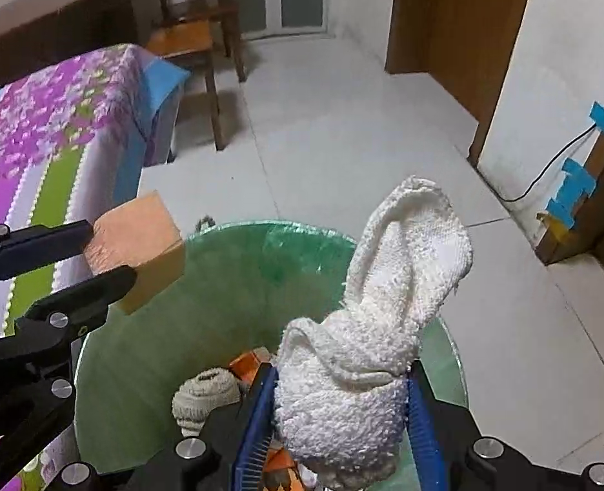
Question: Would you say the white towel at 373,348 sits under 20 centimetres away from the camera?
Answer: yes

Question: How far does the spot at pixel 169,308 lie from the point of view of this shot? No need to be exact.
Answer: 29 centimetres from the camera.

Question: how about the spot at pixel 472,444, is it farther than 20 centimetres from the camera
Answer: no

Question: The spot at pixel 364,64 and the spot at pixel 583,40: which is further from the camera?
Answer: The spot at pixel 364,64 is further.

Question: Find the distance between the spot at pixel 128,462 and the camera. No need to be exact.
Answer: I'd estimate 22 centimetres.

